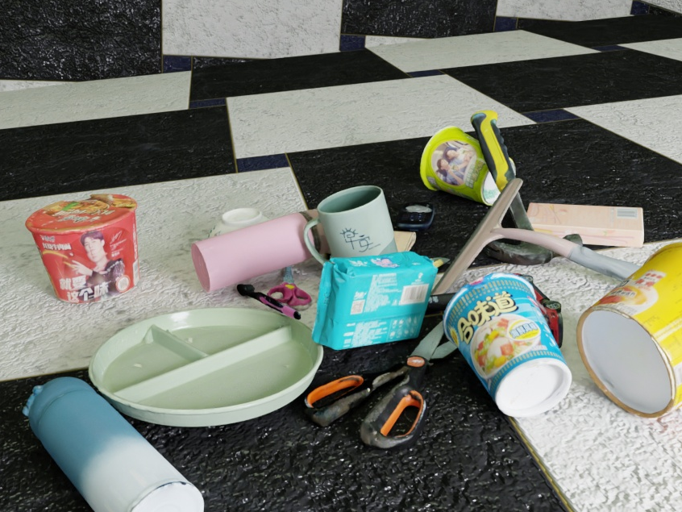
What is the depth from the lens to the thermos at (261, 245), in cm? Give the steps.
Opposite edges: (191, 253), (317, 215)
True size parallel to the image plane ≈ 17.1 cm
Size in pixels = √((317 - 191)² + (253 - 215)²) = 132 px
Focal length ≈ 740 px
Depth = focal length · true size / size in pixels = 740 · 17.1 / 132 = 95.9 cm
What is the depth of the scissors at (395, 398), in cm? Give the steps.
Opposite edges: (313, 421), (456, 345)
True size parallel to the image plane ≈ 16.0 cm
Size in pixels = √((456 - 313)² + (421 - 345)²) = 162 px
Depth = focal length · true size / size in pixels = 740 · 16.0 / 162 = 73.1 cm
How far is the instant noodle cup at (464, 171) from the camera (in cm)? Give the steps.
Opposite edges: (419, 168), (500, 190)
True size parallel to the image plane ≈ 13.4 cm
Size in pixels = √((500 - 419)² + (190 - 168)²) = 84 px
Depth = focal length · true size / size in pixels = 740 · 13.4 / 84 = 118.0 cm
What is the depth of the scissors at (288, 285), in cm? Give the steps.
Opposite edges: (281, 281), (311, 303)
True size parallel to the image plane ≈ 4.6 cm
Size in pixels = √((311 - 281)² + (303 - 281)²) = 37 px
Depth = focal length · true size / size in pixels = 740 · 4.6 / 37 = 92.0 cm
